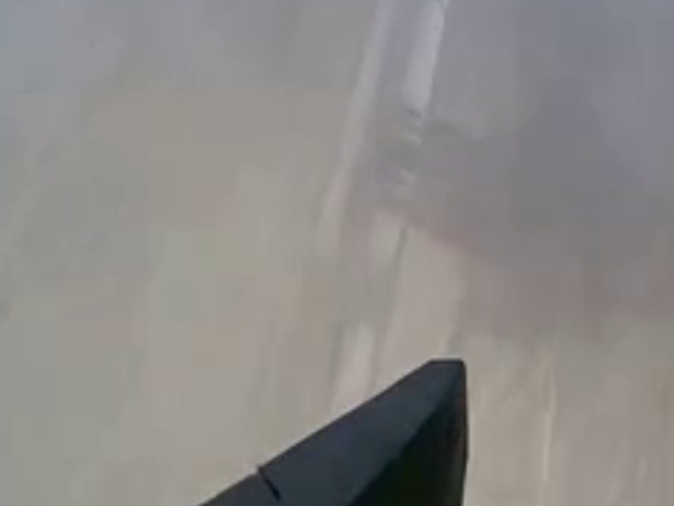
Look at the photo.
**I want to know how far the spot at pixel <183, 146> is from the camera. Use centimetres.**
approximately 32.4 centimetres

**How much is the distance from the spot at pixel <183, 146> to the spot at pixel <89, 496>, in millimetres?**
approximately 117 millimetres

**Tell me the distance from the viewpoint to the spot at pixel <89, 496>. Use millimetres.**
approximately 264 millimetres

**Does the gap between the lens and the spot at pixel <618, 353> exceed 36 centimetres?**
no

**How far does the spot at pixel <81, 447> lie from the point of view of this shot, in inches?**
approximately 10.7 inches

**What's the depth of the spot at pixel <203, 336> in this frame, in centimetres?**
approximately 28.3 centimetres

